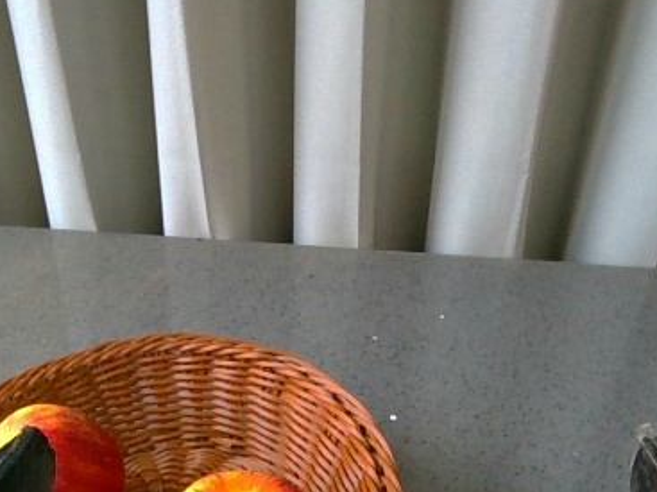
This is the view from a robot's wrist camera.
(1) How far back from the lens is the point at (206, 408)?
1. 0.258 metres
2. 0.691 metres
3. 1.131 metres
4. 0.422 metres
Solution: 4
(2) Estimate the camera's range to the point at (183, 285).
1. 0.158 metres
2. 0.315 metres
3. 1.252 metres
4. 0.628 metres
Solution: 4
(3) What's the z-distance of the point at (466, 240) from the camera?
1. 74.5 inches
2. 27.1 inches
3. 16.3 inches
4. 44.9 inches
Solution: 2
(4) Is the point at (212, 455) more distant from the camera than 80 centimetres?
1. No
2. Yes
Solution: 1
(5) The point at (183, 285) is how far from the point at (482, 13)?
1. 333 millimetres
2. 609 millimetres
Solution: 1
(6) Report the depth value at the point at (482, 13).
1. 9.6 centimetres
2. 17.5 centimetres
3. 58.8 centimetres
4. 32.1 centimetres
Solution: 3
